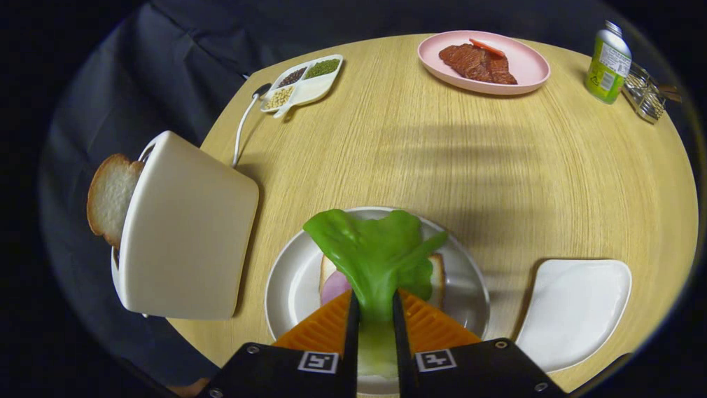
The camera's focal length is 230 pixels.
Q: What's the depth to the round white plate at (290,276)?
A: 20.6 centimetres.
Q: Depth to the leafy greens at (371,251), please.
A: 14.8 centimetres.
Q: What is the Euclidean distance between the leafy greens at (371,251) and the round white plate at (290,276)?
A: 10.4 centimetres.
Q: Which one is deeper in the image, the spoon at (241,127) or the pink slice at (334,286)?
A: The spoon.
